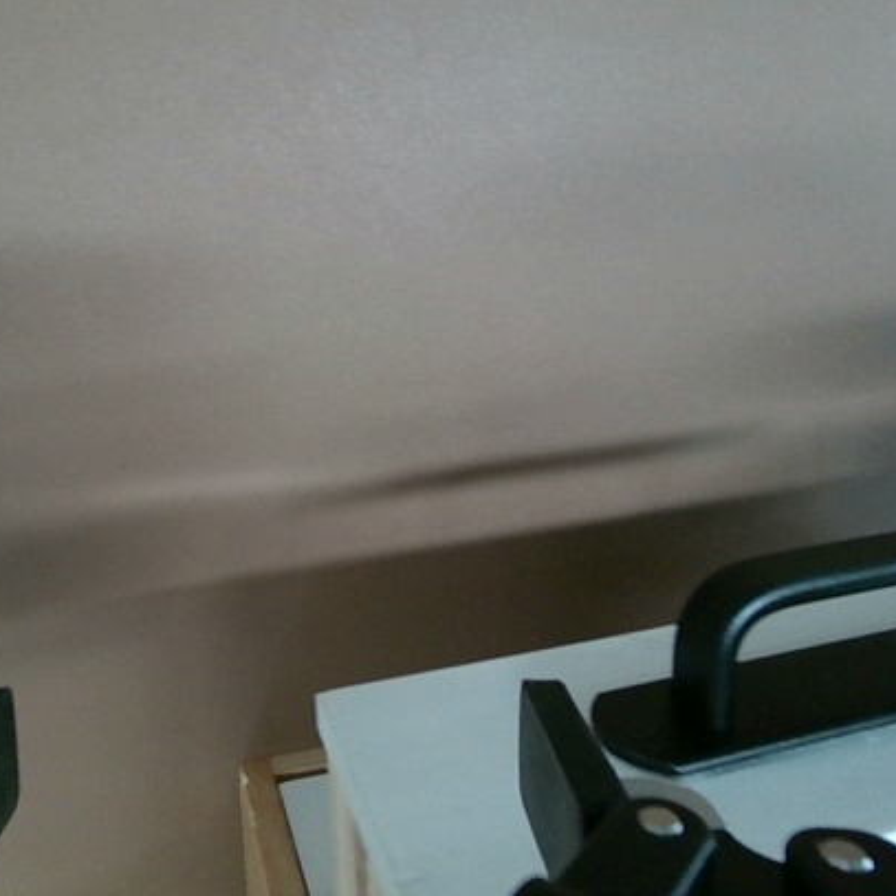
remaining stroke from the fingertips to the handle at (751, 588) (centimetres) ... 3
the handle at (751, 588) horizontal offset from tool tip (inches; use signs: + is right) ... +4
